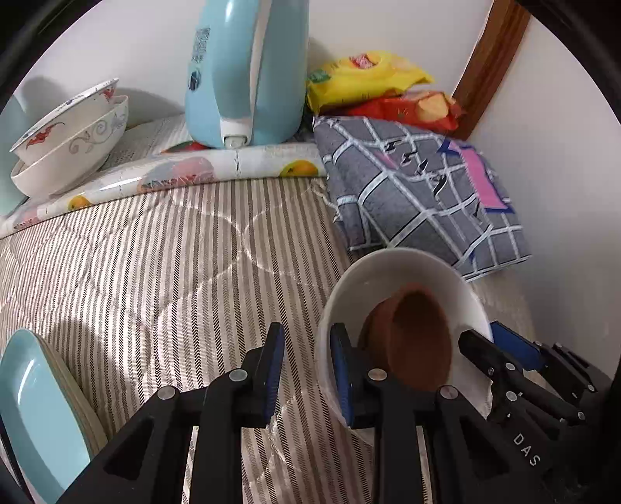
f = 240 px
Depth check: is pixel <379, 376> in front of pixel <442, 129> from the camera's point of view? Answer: yes
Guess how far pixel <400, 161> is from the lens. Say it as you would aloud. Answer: two hundred three millimetres
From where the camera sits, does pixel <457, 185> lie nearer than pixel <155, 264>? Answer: no
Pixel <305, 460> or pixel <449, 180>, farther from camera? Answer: pixel <449, 180>
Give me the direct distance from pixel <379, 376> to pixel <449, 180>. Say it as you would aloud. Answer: two hundred thirty-nine millimetres
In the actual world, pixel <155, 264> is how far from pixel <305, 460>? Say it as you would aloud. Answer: one hundred eighty-five millimetres
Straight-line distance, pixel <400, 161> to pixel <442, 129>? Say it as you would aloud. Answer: eighty-four millimetres
